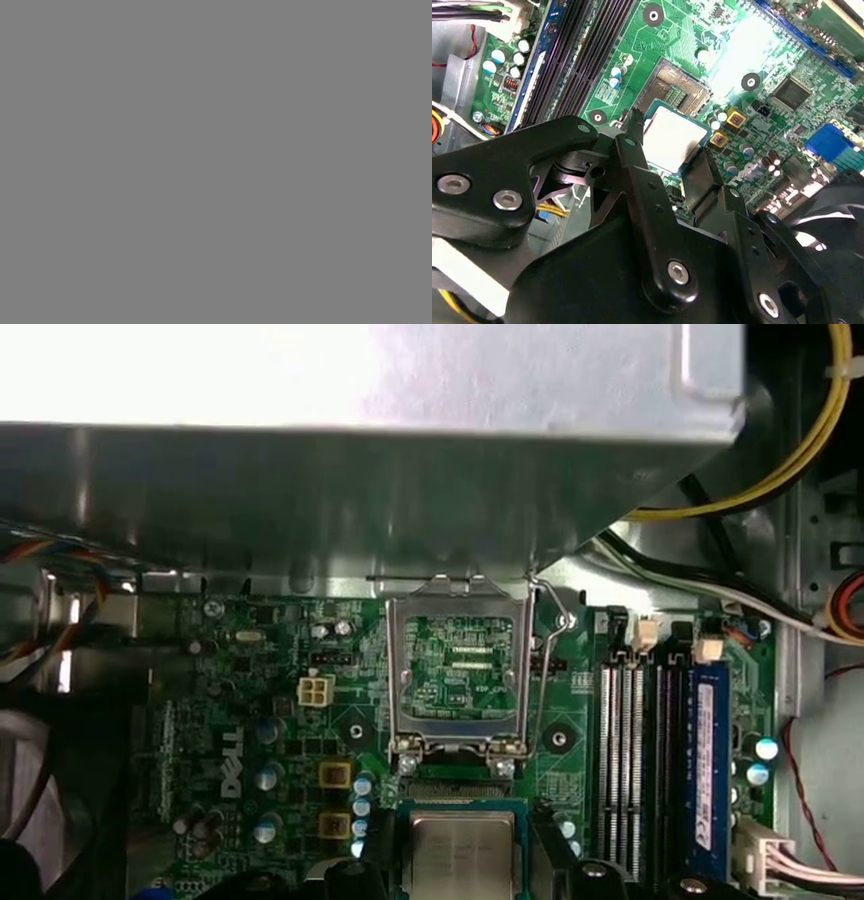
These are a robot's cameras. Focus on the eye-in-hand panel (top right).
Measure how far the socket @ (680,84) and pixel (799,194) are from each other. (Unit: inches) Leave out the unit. 5.3
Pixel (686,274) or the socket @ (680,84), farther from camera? socket @ (680,84)
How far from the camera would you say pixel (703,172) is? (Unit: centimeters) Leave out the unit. 13.9
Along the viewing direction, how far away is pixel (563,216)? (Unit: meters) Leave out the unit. 0.223
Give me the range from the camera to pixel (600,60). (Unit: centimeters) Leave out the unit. 16.7
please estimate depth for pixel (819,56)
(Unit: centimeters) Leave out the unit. 16.1
